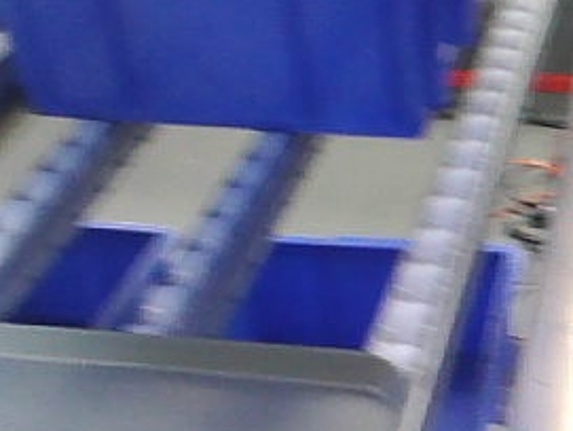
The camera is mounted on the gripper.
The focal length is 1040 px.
Camera distance of the surface at (322, 113)? Tell me briefly.
Answer:
76.8 cm from the camera.
Which has the larger distance to the camera, the surface at (106, 77) or the surface at (563, 324)? Tell me briefly.
Answer:
Looks like the surface at (106, 77).
What distance is the surface at (28, 353) from the camera at? Tell me briefly.
Answer:
58.2 cm, roughly.
What's the spatial distance between the surface at (309, 75) and the surface at (563, 324)? Tell me briefly.
Answer:
Approximately 30.1 cm.
